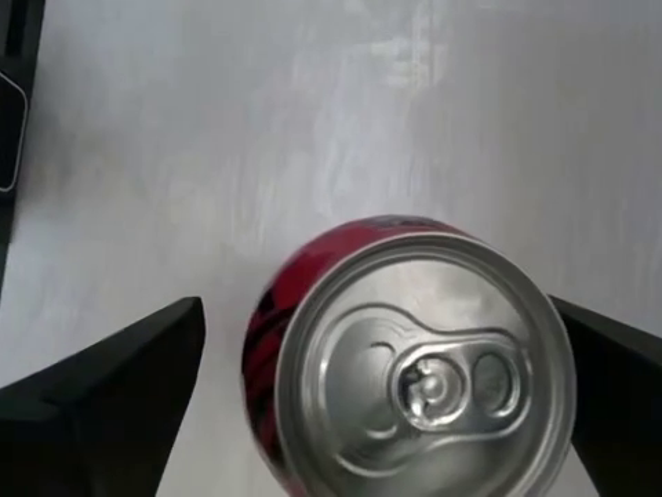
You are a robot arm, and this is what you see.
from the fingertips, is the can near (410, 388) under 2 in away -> Yes.
